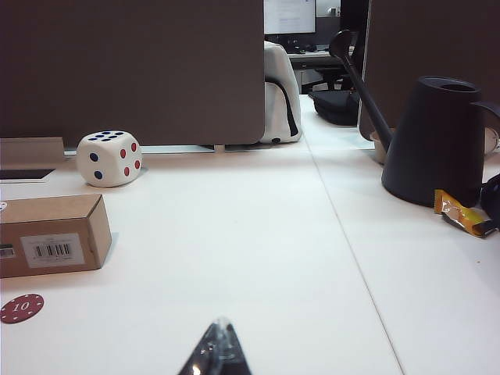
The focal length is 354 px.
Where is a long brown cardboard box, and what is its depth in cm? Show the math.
Location: (51, 231)
Edges: (51, 196), (57, 273)
Apparent size = √((57 - 51)² + (273 - 196)²) = 77 px
True size ≈ 9.0 cm
Depth = focal length · true size / apparent size = 354 · 9.0 / 77 = 41.4 cm
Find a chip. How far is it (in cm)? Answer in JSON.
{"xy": [21, 308], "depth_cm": 34.9}
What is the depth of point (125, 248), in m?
0.445
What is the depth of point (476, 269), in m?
0.391
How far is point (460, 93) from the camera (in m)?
0.478
